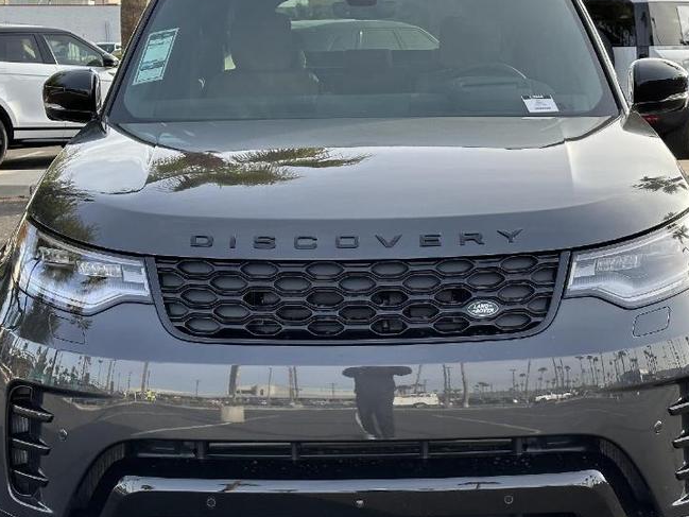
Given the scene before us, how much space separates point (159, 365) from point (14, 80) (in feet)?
38.6

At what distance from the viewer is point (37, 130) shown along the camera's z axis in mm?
13524

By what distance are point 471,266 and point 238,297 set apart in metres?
0.51

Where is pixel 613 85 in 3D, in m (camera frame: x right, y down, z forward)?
(0.88, -0.57, 3.76)

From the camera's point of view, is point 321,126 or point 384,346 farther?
point 321,126

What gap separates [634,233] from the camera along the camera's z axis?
263 cm

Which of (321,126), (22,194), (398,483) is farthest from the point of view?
(22,194)

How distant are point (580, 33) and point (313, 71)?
0.95 meters

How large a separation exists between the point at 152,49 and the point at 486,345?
2069 millimetres

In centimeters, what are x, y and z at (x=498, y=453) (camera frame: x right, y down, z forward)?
(33, 41, 243)

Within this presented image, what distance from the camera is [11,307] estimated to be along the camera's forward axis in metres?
2.69

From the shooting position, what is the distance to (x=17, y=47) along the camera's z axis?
1371 centimetres

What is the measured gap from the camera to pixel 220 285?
251cm

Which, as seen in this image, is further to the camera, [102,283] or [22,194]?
[22,194]

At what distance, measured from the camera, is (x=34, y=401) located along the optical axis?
254cm

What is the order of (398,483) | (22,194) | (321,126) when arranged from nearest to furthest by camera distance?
(398,483) < (321,126) < (22,194)

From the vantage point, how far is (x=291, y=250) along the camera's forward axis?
8.20 feet

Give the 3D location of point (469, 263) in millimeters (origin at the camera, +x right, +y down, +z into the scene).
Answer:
(272, 12, 2499)

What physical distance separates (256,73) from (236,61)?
0.12 metres

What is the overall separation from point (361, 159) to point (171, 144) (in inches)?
24.4

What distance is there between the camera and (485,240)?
2.50 metres

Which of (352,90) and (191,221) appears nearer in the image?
(191,221)

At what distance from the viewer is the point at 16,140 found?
44.3ft
